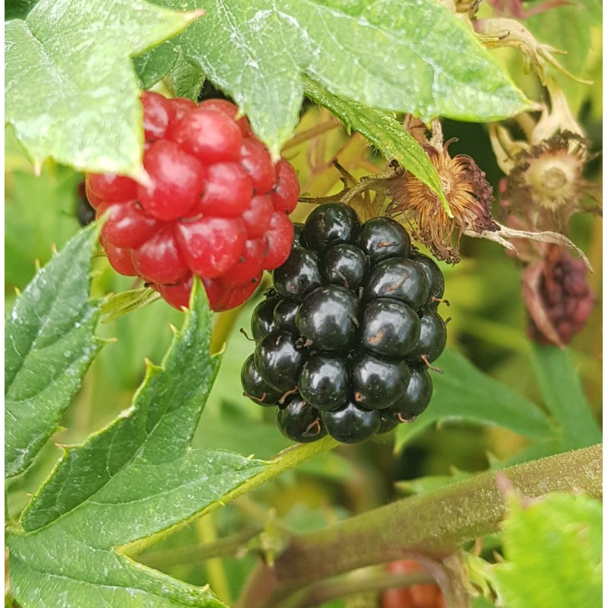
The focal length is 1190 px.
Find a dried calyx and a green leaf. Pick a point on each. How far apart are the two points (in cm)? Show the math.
Dried calyx: at (454, 190), depth ≈ 12.8 cm
Green leaf: at (48, 349), depth ≈ 11.1 cm
Offset across the image ≈ 4.3 cm
Depth offset = 12.8 − 11.1 = 1.7 cm
Straight-line distance = √(offset across the image² + depth offset²) = √(4.3² + 1.7²) = 4.6 cm
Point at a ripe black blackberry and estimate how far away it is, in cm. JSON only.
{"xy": [346, 330], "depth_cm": 11.8}
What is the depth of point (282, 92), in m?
0.111
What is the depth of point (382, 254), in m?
0.121
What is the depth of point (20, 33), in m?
0.114
